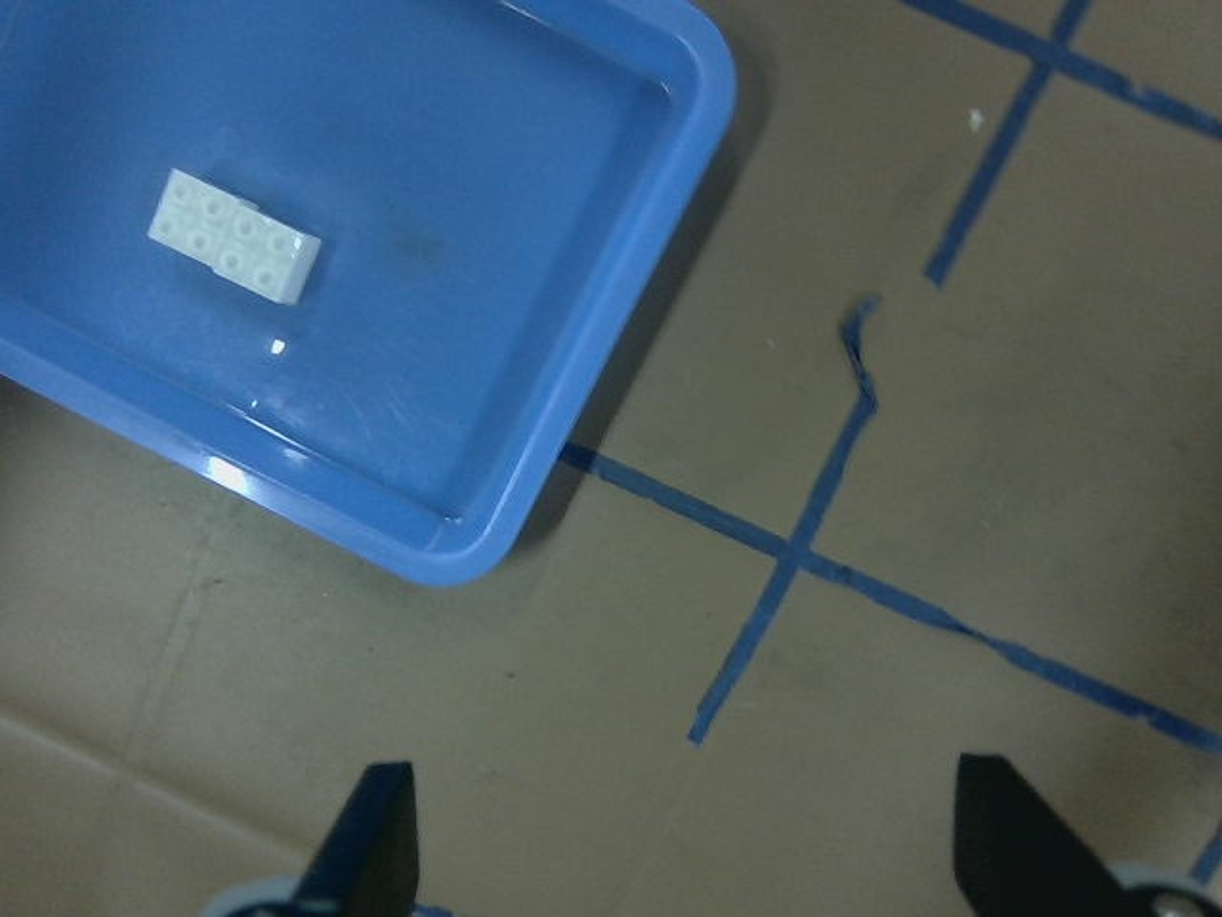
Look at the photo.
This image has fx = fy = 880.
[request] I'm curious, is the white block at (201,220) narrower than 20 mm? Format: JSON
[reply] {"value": false}
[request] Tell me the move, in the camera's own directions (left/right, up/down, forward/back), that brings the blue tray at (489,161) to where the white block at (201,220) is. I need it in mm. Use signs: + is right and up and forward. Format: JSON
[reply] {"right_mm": -123, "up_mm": -28, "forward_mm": -8}
